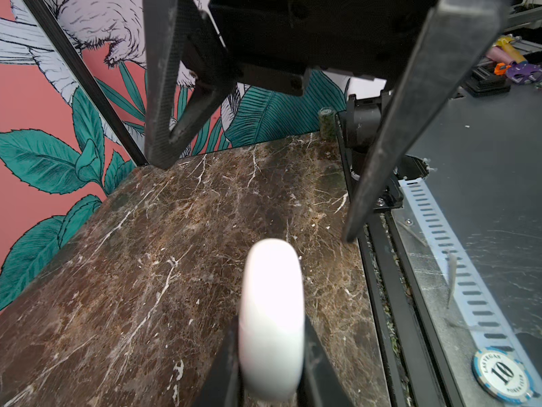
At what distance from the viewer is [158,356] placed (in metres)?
0.323

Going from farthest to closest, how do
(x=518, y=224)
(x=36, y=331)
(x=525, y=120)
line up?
(x=525, y=120) > (x=36, y=331) > (x=518, y=224)

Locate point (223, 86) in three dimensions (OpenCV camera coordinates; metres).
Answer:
(-0.030, -0.070, 0.143)

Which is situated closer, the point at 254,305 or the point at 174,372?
the point at 254,305

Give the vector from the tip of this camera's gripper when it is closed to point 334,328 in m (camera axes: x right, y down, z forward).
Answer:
(0.079, 0.098, 0.193)

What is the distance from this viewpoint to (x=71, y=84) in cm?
70.5

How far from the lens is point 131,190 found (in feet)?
2.312

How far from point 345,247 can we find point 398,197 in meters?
0.129

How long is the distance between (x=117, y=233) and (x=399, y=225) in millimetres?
616

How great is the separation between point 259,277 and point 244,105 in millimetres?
721

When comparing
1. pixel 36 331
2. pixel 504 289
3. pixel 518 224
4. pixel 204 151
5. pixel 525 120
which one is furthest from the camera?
pixel 204 151

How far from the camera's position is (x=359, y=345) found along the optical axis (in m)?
0.270

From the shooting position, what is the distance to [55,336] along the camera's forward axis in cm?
39.3

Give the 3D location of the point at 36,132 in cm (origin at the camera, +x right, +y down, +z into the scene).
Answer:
(-62.8, -17.8, 60.5)

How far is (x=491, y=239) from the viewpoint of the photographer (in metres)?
0.310

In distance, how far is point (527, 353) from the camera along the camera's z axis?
0.747 ft

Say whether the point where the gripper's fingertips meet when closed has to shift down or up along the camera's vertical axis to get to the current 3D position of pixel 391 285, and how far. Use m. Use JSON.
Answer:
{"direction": "down", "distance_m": 0.054}

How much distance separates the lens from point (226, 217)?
19.45 inches

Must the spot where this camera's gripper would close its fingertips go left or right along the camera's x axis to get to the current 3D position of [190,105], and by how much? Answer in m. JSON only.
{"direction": "left", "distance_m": 0.047}

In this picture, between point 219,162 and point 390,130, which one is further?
point 219,162

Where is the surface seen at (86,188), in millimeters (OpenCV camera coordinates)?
(-574, -45, 710)

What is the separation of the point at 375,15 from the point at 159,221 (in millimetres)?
570

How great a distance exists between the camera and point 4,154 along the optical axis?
0.539m

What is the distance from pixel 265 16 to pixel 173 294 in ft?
1.306

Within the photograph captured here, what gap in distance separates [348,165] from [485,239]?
0.256 m

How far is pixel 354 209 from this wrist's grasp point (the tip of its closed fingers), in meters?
0.057
